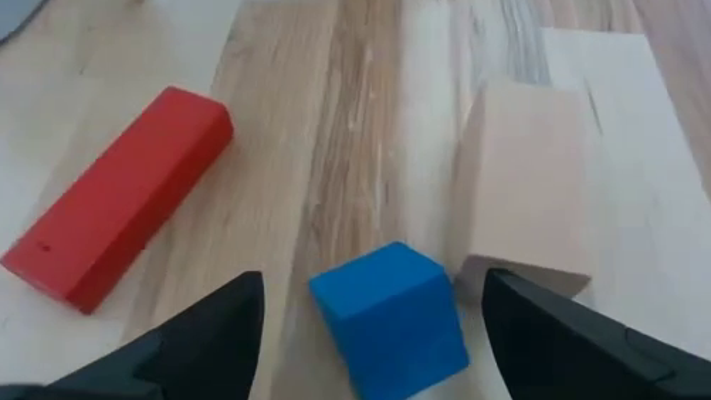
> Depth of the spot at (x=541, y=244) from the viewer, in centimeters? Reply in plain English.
The camera sees the spot at (x=541, y=244) at a depth of 10.6 cm.
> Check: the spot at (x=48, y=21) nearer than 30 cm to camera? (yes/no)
yes
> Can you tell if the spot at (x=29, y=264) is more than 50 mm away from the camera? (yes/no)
yes
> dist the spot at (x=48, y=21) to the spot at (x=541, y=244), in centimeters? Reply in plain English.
The Euclidean distance from the spot at (x=48, y=21) to the spot at (x=541, y=244) measures 20.5 cm.
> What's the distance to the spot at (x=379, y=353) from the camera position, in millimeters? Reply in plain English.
The distance between the lens and the spot at (x=379, y=353) is 102 mm.
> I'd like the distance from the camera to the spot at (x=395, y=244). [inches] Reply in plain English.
The z-distance from the camera to the spot at (x=395, y=244) is 4.6 in.
